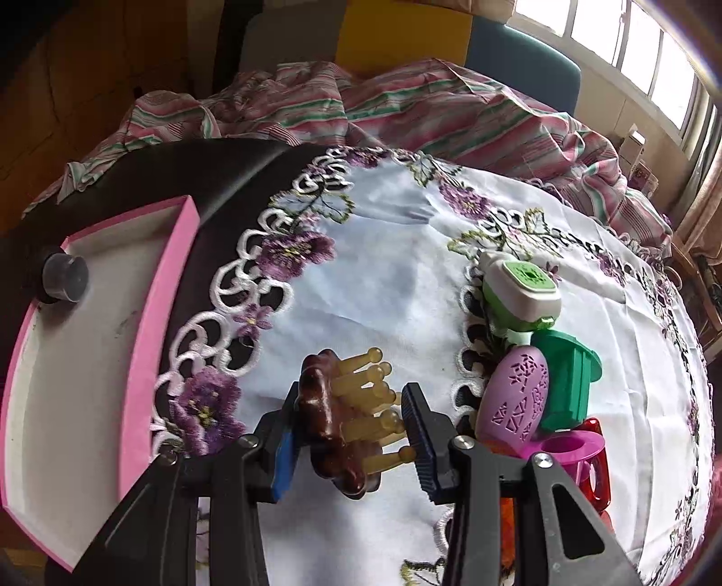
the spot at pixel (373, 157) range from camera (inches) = 12.0
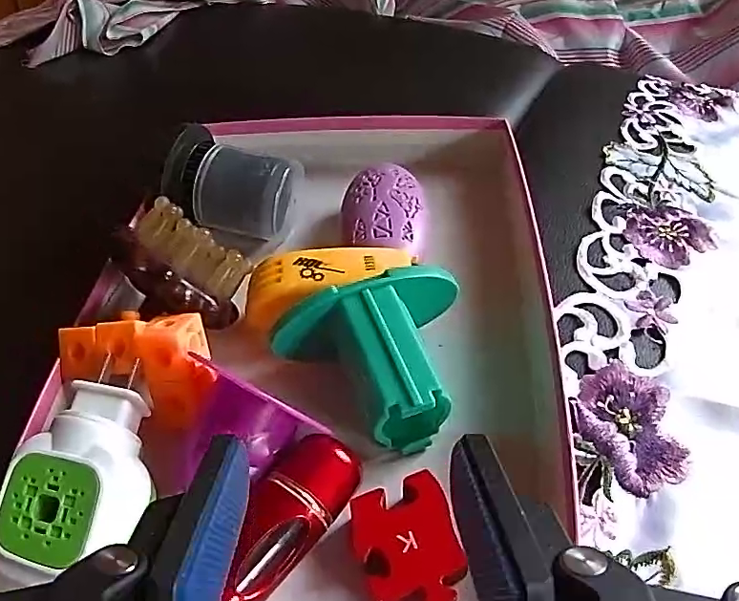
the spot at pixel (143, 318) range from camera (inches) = 9.0
